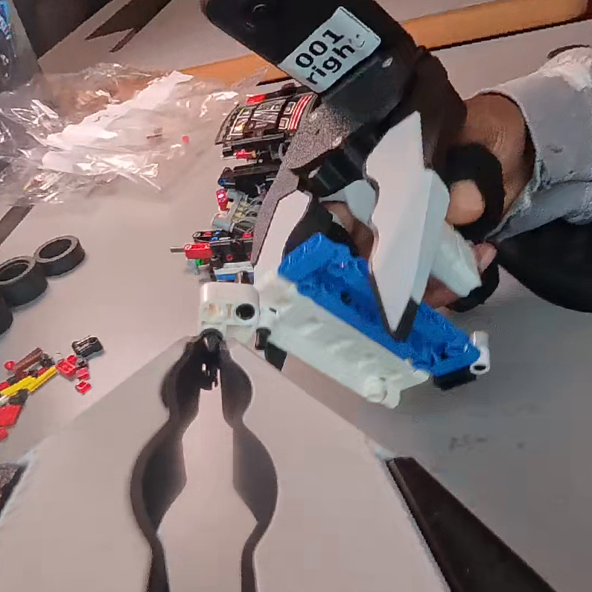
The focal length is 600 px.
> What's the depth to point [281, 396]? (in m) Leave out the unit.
0.111
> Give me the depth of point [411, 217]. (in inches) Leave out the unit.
9.0
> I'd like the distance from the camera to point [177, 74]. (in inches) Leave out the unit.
30.1
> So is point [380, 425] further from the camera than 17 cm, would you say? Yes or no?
yes
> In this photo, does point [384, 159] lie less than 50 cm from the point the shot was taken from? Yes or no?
yes
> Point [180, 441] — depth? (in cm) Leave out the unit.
9.6
